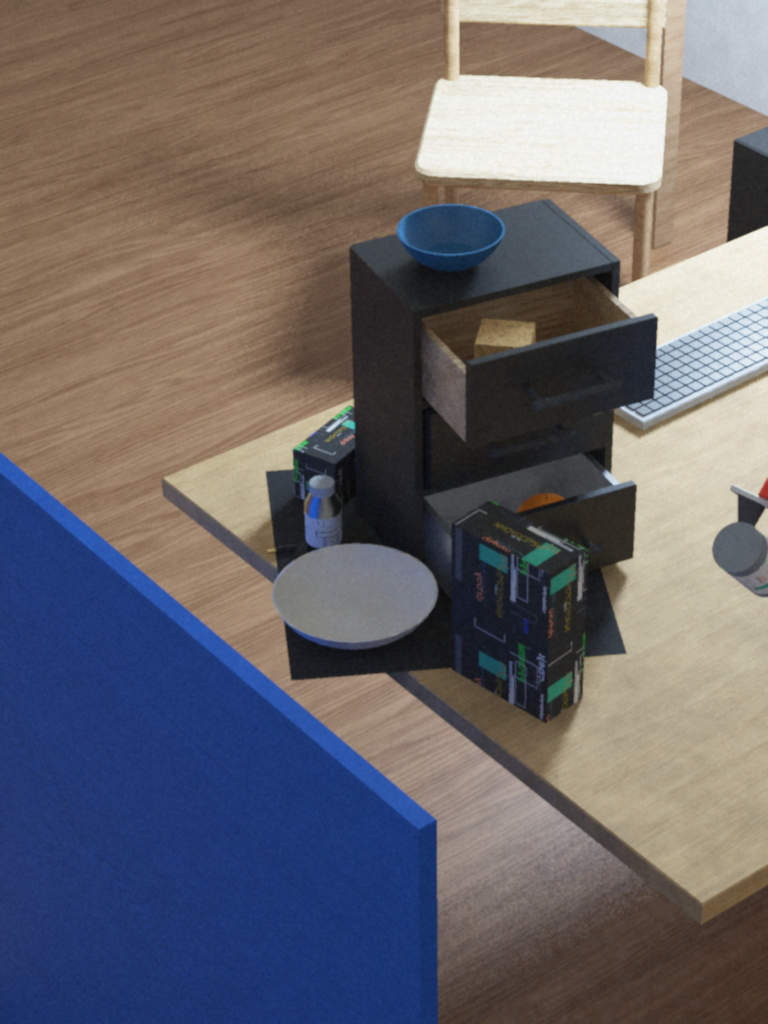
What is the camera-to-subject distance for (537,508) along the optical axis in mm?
2850

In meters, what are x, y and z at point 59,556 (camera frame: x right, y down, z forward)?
(-0.335, 0.046, 2.530)

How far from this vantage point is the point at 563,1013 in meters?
3.307

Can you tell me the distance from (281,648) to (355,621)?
1.124m

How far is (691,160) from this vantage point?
5.398 metres

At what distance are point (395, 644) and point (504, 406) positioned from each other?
0.324 meters

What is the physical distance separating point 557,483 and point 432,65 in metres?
2.948

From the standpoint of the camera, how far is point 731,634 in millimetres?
2841

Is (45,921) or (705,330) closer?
(45,921)

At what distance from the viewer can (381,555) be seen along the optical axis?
2.925 metres

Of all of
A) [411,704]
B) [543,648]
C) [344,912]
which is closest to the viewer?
[344,912]

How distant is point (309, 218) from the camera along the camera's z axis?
17.073 ft

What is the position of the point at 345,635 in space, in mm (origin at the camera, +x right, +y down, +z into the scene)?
(-45, 143, 2845)

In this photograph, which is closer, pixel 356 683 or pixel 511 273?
pixel 511 273

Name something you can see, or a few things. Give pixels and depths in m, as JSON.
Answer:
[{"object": "bowl", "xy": [354, 595], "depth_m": 2.909}]

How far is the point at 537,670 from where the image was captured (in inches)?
105.62

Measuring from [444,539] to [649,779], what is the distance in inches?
15.85

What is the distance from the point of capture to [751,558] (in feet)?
7.401
